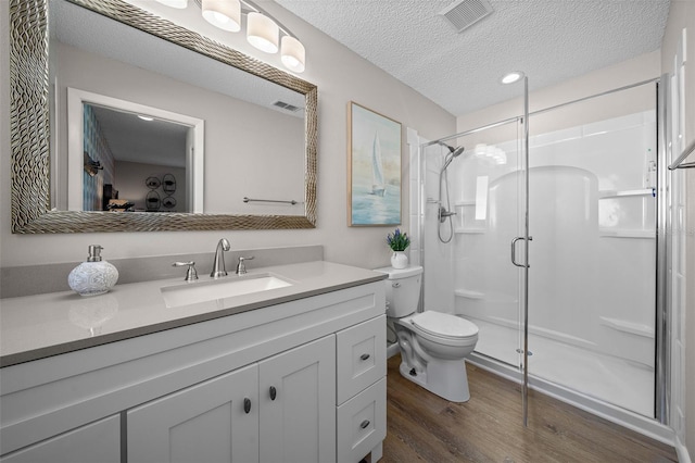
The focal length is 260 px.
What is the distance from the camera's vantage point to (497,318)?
7.61 feet

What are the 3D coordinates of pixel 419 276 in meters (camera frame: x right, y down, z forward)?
(0.58, 0.36, 2.11)

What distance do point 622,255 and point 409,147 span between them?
1.92 m

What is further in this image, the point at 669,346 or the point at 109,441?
the point at 669,346

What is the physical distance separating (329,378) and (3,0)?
174 cm

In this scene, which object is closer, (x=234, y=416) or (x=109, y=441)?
(x=109, y=441)

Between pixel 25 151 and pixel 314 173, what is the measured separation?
118 cm

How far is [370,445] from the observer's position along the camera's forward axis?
121 cm

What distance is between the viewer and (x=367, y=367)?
1195 mm

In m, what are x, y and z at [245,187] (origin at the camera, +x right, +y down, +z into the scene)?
(-0.55, -0.24, 1.42)

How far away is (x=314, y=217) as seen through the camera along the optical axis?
1688 mm

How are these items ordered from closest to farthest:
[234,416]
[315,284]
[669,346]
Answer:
[234,416] < [315,284] < [669,346]

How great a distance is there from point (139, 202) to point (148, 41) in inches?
27.3

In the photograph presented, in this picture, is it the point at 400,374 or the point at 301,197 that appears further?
the point at 400,374

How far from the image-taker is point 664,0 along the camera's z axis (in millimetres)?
1484

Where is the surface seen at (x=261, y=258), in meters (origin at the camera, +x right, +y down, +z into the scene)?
(-0.47, 0.15, 1.43)

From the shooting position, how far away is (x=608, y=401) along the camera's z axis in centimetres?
156

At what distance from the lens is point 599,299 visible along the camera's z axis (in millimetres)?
2205

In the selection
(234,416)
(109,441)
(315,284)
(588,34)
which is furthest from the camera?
(588,34)

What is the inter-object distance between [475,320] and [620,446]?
3.82 feet

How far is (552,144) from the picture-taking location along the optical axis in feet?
7.87

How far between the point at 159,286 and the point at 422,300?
2.03m

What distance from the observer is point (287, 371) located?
0.91m
